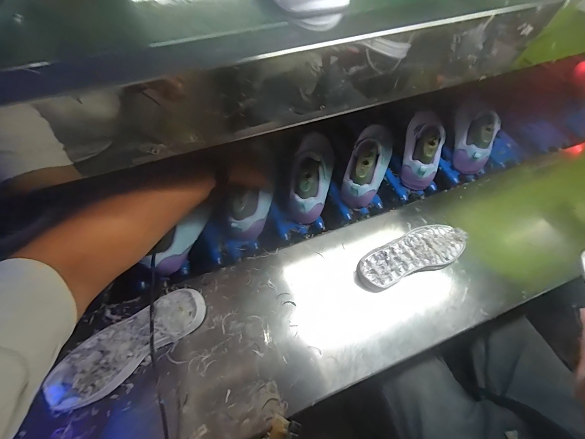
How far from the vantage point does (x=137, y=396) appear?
1.308 feet

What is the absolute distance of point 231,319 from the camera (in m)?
0.45

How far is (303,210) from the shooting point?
0.52m

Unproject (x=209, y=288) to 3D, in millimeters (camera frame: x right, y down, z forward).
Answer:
(-140, 117, 473)

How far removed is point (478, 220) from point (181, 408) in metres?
1.01

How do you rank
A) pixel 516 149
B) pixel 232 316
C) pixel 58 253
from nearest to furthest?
pixel 58 253 → pixel 232 316 → pixel 516 149

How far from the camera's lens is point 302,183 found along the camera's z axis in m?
0.51

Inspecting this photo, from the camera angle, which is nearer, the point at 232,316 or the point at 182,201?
the point at 182,201

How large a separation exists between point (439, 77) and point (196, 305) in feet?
1.47

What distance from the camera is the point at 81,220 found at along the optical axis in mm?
280

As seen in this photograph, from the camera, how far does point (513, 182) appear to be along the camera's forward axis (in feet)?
2.79

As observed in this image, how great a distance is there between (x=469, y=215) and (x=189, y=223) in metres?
0.93

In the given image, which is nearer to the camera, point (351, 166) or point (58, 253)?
point (58, 253)

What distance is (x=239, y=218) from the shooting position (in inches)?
19.14

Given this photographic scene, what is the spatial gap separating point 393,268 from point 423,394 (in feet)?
0.75

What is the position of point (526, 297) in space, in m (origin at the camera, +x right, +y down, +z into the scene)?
(0.400, 0.133, 0.477)

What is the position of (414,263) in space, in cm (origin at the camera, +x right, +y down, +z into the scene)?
(21.4, 7.8, 49.1)

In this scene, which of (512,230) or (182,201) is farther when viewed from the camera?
(512,230)

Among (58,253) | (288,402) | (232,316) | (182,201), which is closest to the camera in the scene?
(58,253)

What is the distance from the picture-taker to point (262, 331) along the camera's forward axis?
1.449ft

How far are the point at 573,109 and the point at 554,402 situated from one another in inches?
29.83

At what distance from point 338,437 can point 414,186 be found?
810mm

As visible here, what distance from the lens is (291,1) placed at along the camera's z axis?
0.27 m
